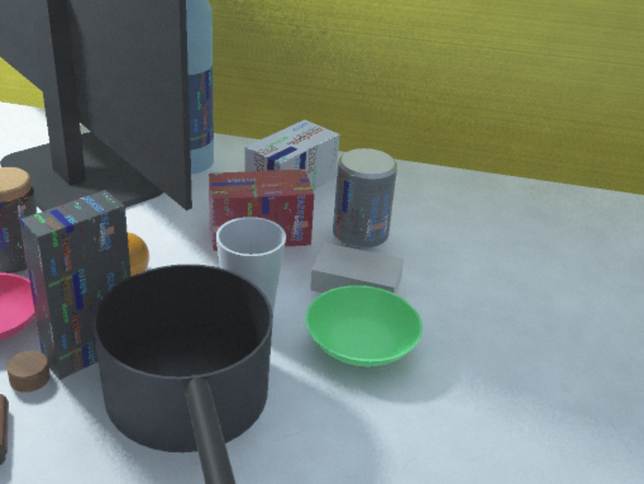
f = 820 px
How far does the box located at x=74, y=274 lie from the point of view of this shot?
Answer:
approx. 776 millimeters
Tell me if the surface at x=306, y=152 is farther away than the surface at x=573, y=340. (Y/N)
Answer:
Y
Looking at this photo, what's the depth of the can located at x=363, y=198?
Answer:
approx. 1010 millimeters
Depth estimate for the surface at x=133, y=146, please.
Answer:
approx. 980 millimeters
